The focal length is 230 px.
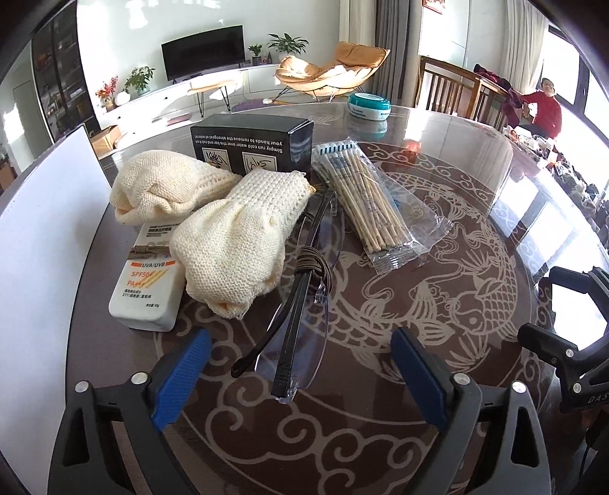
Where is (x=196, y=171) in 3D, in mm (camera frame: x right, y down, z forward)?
(-66, -61, 133)

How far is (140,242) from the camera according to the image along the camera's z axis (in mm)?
138

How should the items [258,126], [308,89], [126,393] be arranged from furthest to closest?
[308,89], [258,126], [126,393]

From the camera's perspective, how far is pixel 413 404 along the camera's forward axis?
0.09 meters

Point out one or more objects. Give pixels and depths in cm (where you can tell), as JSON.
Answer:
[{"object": "white panel", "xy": [50, 244]}, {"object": "round worktop", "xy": [374, 412], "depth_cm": 9.4}, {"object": "brown cord", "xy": [312, 267]}, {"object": "single white sunscreen tube", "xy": [147, 289], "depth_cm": 11.6}, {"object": "safety glasses", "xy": [301, 305]}]

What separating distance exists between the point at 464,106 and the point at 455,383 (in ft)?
8.04

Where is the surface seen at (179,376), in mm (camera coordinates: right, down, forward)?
(-45, 42, 74)

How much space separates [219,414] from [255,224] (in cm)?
9.7

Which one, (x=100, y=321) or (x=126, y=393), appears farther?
(x=100, y=321)

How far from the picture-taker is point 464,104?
1.35 meters

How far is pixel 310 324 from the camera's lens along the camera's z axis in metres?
0.12

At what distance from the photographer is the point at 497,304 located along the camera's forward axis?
0.12 metres

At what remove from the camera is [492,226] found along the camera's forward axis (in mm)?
170

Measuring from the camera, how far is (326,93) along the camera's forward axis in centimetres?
133.1

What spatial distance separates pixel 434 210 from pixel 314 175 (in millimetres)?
114

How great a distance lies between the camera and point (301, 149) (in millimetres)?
162

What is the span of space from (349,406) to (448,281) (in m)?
0.10

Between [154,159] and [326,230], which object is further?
[326,230]
